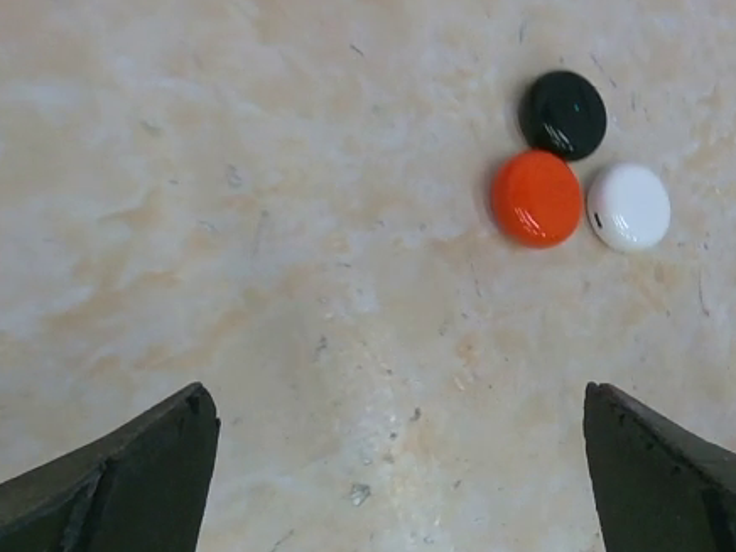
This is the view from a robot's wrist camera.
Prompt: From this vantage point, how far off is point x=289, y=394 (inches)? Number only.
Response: 11

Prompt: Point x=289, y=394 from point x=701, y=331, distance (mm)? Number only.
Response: 244

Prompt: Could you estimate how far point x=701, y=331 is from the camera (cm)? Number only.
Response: 37

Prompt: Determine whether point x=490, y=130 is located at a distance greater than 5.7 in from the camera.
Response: Yes.

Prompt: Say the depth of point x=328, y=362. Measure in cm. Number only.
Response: 29

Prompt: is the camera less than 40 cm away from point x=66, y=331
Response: Yes.

